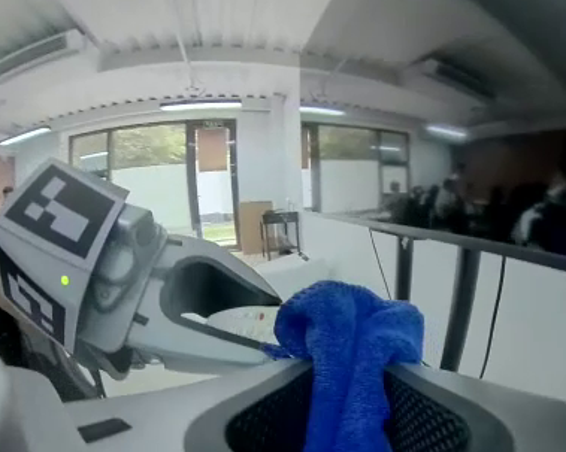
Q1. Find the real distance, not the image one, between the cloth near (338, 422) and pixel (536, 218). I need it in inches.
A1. About 9.9 in

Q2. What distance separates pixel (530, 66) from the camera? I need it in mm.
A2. About 115 mm

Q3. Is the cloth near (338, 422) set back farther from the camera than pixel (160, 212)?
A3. No

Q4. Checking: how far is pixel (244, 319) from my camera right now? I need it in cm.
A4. About 18.3 cm

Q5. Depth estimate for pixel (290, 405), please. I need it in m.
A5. About 0.075 m

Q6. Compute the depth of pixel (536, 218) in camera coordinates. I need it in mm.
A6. About 131 mm

